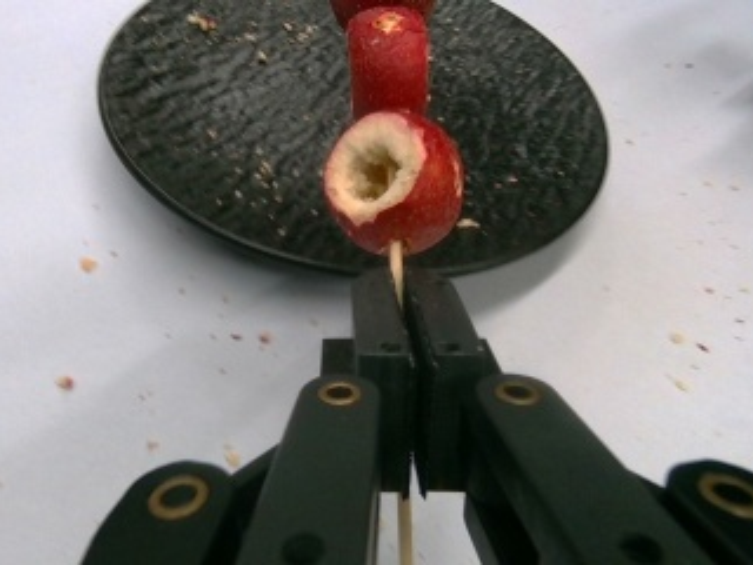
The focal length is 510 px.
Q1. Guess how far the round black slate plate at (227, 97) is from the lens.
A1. The depth is 21 cm.

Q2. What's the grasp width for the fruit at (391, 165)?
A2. It measures about 3 cm.

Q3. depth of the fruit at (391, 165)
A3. Close to 10 cm.

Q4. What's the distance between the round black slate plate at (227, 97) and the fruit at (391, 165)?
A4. Approximately 14 cm.

